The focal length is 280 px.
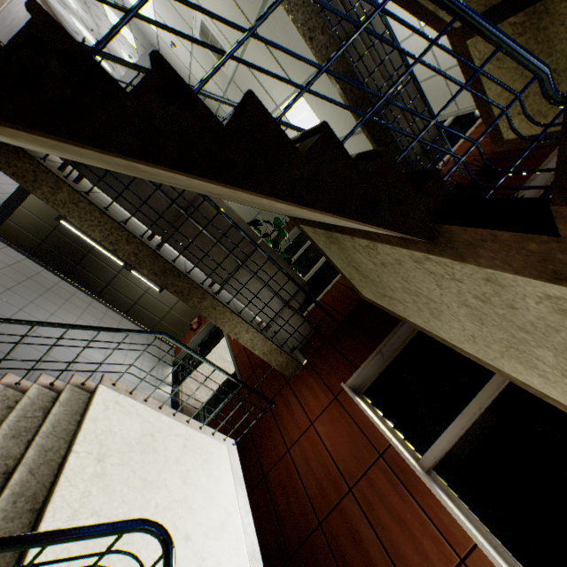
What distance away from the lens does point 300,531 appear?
126 inches

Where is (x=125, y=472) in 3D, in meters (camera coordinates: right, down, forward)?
(-1.63, 1.95, 2.92)

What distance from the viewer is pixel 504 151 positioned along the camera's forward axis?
485cm

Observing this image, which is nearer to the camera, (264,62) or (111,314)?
(264,62)

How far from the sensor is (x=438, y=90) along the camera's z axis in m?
6.82

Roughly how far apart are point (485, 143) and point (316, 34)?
12.9ft

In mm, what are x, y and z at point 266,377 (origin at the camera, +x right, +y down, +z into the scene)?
(-330, 1801, 5410)

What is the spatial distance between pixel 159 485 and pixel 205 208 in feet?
11.1

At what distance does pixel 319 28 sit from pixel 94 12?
10.5 meters

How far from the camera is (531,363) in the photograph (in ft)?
6.82

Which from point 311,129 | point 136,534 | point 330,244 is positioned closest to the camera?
point 311,129

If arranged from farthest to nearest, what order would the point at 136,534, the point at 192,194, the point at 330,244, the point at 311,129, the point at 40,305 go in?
1. the point at 40,305
2. the point at 192,194
3. the point at 330,244
4. the point at 136,534
5. the point at 311,129

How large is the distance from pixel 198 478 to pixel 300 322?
8.66ft

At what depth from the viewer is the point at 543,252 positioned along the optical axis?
115 cm

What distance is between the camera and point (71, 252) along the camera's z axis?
8.44 m

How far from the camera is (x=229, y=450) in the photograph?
454 centimetres

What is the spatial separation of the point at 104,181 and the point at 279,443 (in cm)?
426

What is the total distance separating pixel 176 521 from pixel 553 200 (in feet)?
12.8

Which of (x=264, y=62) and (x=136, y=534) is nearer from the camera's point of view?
(x=136, y=534)

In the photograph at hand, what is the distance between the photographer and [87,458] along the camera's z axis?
2.75 metres

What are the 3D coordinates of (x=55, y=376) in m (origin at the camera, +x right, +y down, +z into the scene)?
(-4.44, 1.82, 5.52)

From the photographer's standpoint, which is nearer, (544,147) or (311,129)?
(311,129)

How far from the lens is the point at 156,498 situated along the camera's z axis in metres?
2.94
